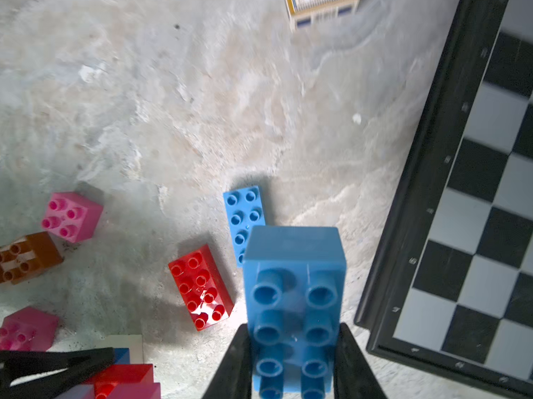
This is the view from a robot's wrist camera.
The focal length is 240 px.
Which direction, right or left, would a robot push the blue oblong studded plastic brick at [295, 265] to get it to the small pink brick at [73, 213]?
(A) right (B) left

B

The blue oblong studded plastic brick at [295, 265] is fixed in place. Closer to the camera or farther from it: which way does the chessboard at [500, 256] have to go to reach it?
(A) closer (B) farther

A

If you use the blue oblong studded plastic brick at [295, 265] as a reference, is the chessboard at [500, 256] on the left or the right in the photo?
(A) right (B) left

A

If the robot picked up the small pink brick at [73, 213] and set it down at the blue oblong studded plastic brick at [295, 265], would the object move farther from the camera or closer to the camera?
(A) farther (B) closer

B

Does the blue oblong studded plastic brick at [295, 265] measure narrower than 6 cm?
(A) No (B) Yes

B

